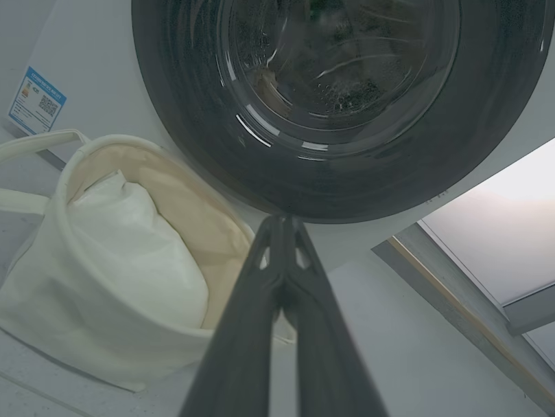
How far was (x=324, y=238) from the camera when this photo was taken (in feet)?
1.977

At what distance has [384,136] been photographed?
0.484m

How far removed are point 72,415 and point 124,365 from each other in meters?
0.091

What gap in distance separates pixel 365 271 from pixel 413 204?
0.763 m

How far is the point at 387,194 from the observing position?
0.482 meters

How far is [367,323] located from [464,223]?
1.051 metres

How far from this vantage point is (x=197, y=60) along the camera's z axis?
435 mm

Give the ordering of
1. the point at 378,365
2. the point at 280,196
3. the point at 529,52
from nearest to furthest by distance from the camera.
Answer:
the point at 529,52 < the point at 280,196 < the point at 378,365

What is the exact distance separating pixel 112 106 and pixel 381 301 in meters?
1.005

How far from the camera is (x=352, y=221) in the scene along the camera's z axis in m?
0.518

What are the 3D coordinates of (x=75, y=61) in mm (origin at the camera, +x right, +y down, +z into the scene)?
(-297, -215, 487)

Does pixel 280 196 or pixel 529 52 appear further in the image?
pixel 280 196

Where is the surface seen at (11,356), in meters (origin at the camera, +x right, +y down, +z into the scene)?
(-0.333, 0.185, 0.434)

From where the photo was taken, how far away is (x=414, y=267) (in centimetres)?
150.3

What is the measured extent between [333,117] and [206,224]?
0.274m

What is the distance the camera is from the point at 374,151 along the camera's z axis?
0.477 metres

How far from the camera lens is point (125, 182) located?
0.549m

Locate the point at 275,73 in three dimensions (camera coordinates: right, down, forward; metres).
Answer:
(-0.004, -0.194, 0.478)

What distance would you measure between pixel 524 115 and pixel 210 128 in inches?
16.58

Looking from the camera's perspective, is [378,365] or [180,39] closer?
[180,39]

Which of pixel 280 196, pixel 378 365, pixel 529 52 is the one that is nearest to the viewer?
pixel 529 52

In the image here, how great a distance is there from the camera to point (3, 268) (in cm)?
47.7
